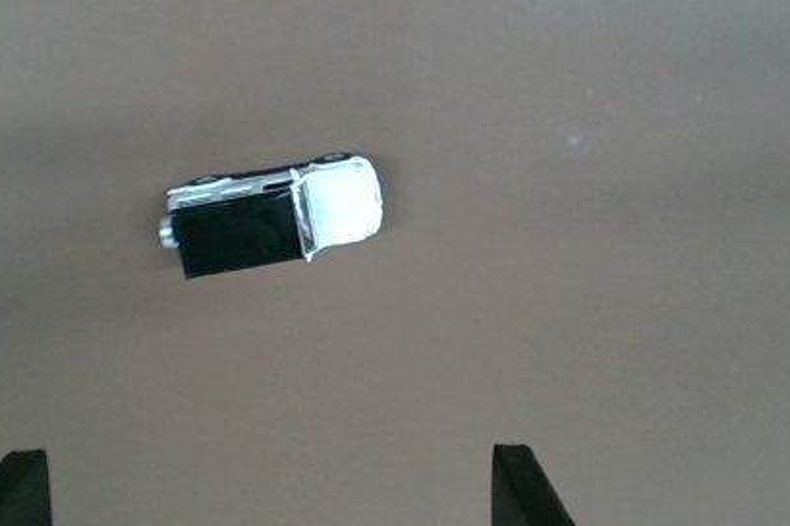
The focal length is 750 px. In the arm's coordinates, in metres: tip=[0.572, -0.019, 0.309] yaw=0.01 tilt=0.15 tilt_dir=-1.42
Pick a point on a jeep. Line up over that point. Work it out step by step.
Jeep: at (275, 215)
Where the gripper would land: (293, 171)
Offset right in the picture ≈ -0.011 m
Offset up in the picture ≈ -0.022 m
Picture right, in the arm's axes = (cos(yaw), sin(yaw)) = (cos(0.01), sin(0.01)) = (1.000, 0.010)
Picture up, in the arm's axes = (-sin(yaw), cos(yaw)) = (-0.010, 1.000)
Move = offset right × picture right + offset up × picture up = -0.011 × (1.000, 0.010) + (-0.022) × (-0.010, 1.000) = (-0.011, -0.022) m
Target = tip + move = (0.572, -0.019) + (-0.011, -0.022) = (0.561, -0.041) m
Distance to move = √((-0.011)² + (-0.022)²) = 0.025 m
Already lined up (within 0.02 m)? 0.025 ≥ 0.02, so no
